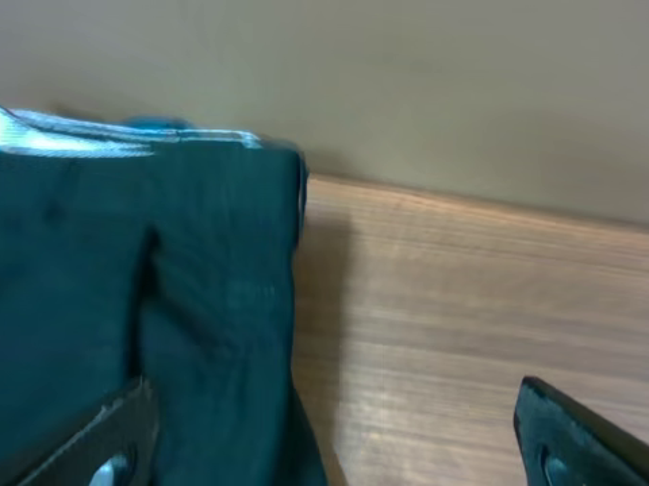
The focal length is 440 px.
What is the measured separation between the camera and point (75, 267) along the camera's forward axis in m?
0.199

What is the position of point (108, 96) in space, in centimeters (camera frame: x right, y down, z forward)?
(-13.7, -9.3, 28.2)

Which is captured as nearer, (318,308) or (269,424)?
(269,424)

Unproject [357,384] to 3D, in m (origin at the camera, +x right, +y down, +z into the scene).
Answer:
(0.018, 0.077, 0.237)

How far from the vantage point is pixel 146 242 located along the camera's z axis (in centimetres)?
20.7

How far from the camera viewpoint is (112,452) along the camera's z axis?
0.258ft

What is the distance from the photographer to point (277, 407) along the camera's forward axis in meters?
0.184

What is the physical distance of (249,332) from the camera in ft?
0.633

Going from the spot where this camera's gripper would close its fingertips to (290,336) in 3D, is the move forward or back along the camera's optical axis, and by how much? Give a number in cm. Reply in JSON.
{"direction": "forward", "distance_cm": 9.9}

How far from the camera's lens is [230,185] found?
216 millimetres

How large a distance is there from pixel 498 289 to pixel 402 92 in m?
0.129

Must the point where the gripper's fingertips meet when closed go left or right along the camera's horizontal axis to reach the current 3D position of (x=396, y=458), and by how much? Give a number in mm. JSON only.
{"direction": "right", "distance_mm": 34}

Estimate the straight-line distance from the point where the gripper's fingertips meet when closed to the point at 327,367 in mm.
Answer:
152

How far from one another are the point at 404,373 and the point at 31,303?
0.602 feet

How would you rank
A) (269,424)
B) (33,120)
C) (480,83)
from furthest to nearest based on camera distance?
(33,120) > (480,83) > (269,424)

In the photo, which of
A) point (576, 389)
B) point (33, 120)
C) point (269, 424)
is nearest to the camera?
point (269, 424)

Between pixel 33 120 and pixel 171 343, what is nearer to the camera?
pixel 171 343

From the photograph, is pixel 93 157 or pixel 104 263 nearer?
pixel 104 263

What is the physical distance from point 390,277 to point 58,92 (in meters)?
0.245

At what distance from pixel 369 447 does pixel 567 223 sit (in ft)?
0.615

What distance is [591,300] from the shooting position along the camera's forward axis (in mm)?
251

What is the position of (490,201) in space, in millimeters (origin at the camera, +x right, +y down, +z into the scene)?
(109, -27, 285)

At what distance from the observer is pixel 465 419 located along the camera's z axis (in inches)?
8.82

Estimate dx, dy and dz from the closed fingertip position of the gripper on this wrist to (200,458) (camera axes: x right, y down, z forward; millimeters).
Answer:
(-52, 52, 80)

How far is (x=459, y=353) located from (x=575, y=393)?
0.063 meters

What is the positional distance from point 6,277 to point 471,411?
0.770ft

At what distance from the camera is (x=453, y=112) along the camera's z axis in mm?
225
